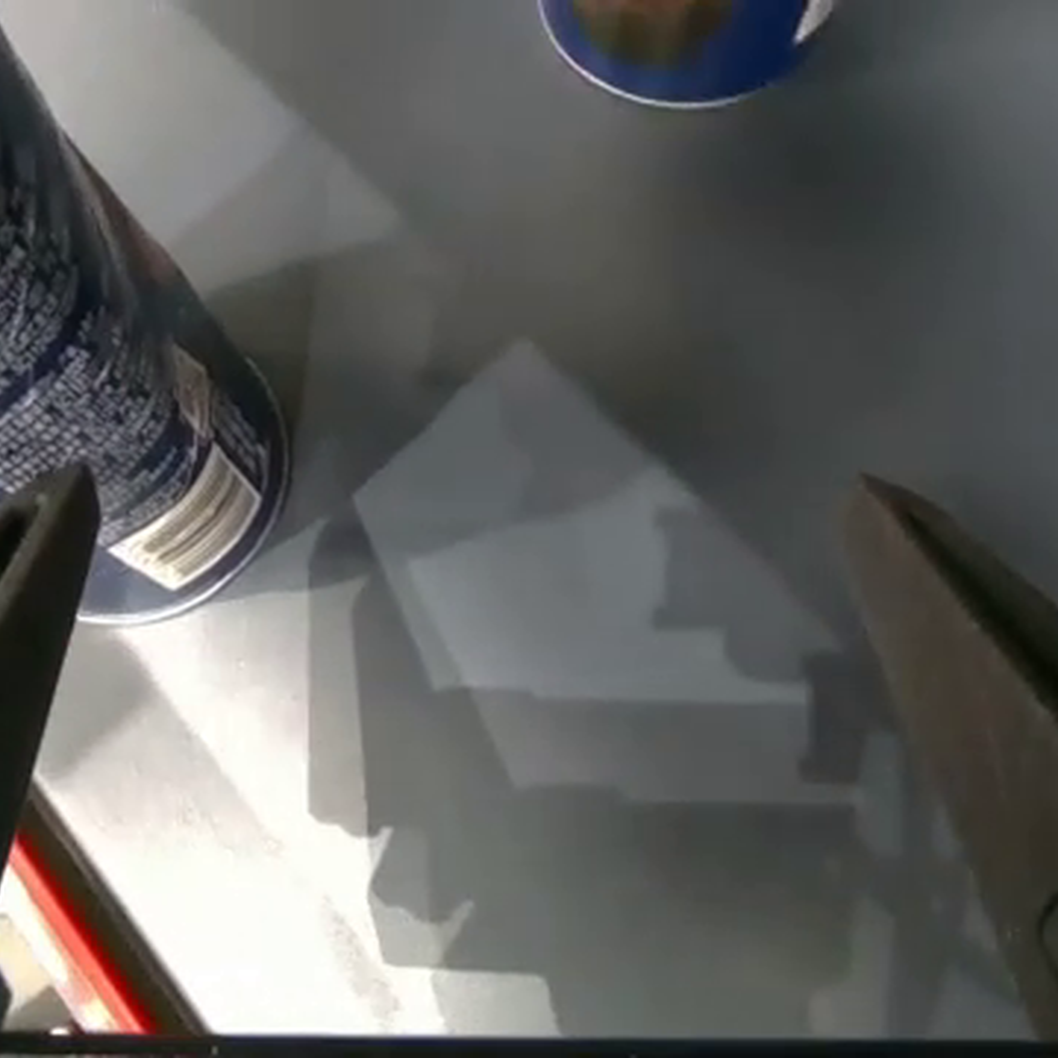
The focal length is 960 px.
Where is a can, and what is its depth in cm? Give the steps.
Position in the image: (680, 54)
Opposite edges: (562, 54), (803, 54)
Span in the image = 803 − 562 = 241 px
True span ≈ 5.6 cm
Distance from the camera = focal length × true span / span in the image = 960 × 5.6 / 241 = 22.3 cm
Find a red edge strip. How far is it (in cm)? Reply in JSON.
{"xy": [66, 927], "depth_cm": 19.4}
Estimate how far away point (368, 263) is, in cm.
23.7
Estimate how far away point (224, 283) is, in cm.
23.7
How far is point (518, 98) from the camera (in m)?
0.247
